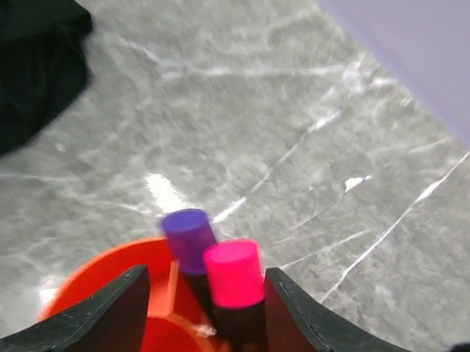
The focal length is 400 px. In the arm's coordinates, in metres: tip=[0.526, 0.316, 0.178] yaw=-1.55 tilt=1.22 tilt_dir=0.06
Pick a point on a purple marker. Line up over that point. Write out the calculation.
Purple marker: pixel (186, 228)
Going straight down, the gripper lands at: (218, 297)
Gap right in the picture ~ -0.013 m
Gap up in the picture ~ 0.031 m
Picture right, in the arm's axes = (cos(yaw), sin(yaw)) = (cos(-1.55), sin(-1.55)) = (0.021, -1.000)
Picture up, in the arm's axes = (-sin(yaw), cos(yaw)) = (1.000, 0.021)
Move = gap right * picture right + gap up * picture up = -0.013 * (0.021, -1.000) + 0.031 * (1.000, 0.021) = (0.031, 0.014) m
Target = tip + move = (0.526, 0.316) + (0.031, 0.014) = (0.557, 0.330) m
Length of the move = sqrt(0.031**2 + 0.014**2) = 0.034 m
Lined up already (within 0.02 m)? 0.034 >= 0.02, so no
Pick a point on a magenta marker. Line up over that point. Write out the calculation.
Magenta marker: pixel (232, 262)
Going straight down, the gripper lands at: (218, 297)
Gap right in the picture ~ 0.008 m
Gap up in the picture ~ 0.014 m
Picture right, in the arm's axes = (cos(yaw), sin(yaw)) = (cos(-1.55), sin(-1.55)) = (0.021, -1.000)
Picture up, in the arm's axes = (-sin(yaw), cos(yaw)) = (1.000, 0.021)
Move = gap right * picture right + gap up * picture up = 0.008 * (0.021, -1.000) + 0.014 * (1.000, 0.021) = (0.014, -0.008) m
Target = tip + move = (0.526, 0.316) + (0.014, -0.008) = (0.540, 0.308) m
Length of the move = sqrt(0.014**2 + (-0.008)**2) = 0.016 m
Lined up already (within 0.02 m)? 0.016 < 0.02, so yes
